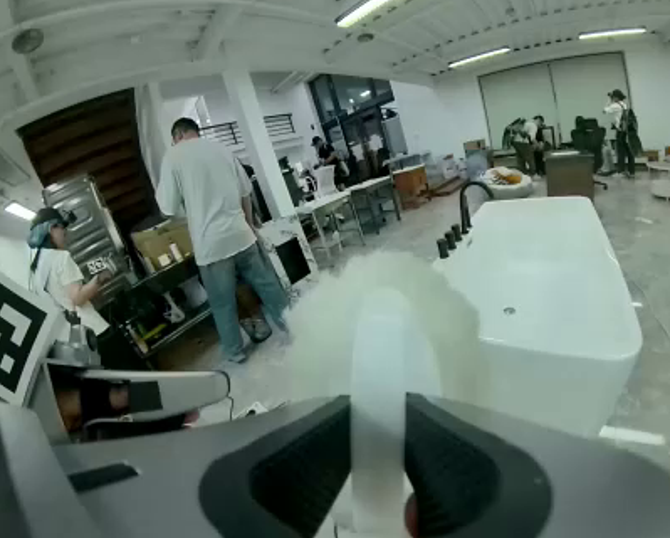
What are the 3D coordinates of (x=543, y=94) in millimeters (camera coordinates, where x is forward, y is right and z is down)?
(3783, 4370, -3916)

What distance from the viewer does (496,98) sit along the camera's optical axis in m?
4.54

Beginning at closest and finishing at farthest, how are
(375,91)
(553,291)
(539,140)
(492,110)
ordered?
1. (553,291)
2. (539,140)
3. (492,110)
4. (375,91)

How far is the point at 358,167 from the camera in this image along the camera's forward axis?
7.49 m

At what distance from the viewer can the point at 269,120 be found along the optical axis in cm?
827.2

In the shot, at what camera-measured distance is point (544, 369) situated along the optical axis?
0.46 metres

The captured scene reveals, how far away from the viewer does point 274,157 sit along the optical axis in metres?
2.86

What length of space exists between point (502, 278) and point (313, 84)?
8.75 metres

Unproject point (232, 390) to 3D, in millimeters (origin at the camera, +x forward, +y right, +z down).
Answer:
(1643, -728, 830)

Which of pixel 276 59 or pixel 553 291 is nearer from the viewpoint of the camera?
pixel 553 291

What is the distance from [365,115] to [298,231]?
6.04 meters

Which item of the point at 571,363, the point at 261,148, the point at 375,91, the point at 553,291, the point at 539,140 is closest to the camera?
the point at 571,363

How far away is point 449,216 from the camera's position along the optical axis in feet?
11.49

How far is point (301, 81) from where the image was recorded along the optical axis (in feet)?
23.89

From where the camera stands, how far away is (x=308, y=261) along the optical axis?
270.2 cm

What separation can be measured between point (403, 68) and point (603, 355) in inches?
236.31

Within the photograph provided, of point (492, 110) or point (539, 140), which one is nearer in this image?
point (539, 140)

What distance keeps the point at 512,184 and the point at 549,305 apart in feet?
10.54

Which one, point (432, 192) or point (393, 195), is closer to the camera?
point (393, 195)

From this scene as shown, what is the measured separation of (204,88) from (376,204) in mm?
5993

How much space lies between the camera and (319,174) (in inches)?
144.15

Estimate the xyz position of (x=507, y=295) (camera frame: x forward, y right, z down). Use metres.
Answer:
(1.294, 1.024, 0.156)

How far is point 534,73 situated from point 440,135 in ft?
9.00
